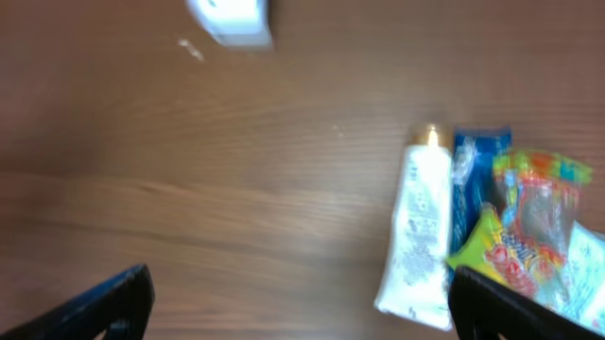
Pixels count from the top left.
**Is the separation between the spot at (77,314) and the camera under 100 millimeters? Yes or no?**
Yes.

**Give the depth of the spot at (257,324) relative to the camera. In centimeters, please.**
About 39.7 centimeters.

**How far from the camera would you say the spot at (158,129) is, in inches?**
About 18.2 inches.

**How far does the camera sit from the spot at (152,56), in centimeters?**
About 47.8 centimeters.

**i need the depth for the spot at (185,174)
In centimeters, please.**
About 44.2 centimeters.

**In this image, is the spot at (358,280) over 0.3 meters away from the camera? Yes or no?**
Yes.

